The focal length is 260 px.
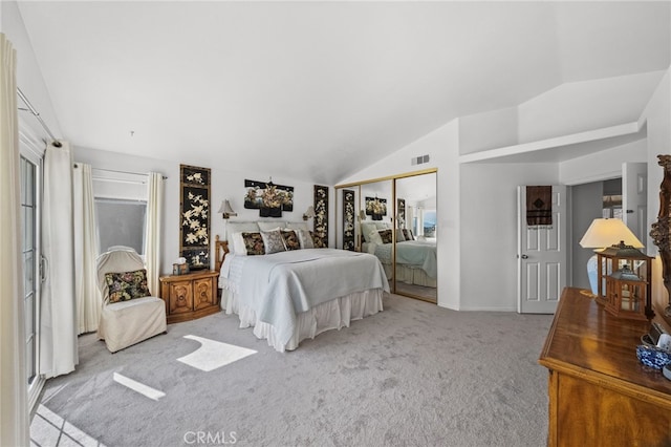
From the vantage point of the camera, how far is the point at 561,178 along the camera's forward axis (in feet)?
12.5

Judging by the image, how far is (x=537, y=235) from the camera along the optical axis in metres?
3.72

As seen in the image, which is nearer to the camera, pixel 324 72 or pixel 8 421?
pixel 8 421

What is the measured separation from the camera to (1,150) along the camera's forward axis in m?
1.05

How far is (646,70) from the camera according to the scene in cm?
264

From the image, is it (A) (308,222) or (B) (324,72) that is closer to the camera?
(B) (324,72)

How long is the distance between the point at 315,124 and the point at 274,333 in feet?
8.60

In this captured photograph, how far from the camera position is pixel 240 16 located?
1.92 m

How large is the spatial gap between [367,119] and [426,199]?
1.69m

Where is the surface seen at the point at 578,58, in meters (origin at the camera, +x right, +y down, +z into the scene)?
(2.47, -1.68, 2.65)

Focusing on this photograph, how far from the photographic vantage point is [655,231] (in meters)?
1.53

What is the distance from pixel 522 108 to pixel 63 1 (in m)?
4.75

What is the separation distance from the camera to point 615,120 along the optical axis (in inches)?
117

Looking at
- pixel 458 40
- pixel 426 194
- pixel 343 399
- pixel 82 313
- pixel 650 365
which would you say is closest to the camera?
pixel 650 365

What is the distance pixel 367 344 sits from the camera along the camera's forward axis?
276 centimetres

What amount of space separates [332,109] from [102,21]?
2.14 m

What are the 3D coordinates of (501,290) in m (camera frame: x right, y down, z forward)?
(2.45, 0.98, 3.84)

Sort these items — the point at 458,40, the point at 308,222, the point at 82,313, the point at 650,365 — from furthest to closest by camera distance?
the point at 308,222 → the point at 82,313 → the point at 458,40 → the point at 650,365

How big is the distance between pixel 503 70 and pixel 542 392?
3074 mm

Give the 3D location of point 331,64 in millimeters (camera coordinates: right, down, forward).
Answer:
(-35, -1530, 2510)

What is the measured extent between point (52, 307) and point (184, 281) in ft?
4.51

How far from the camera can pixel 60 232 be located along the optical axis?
215 centimetres

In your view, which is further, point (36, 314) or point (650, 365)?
point (36, 314)
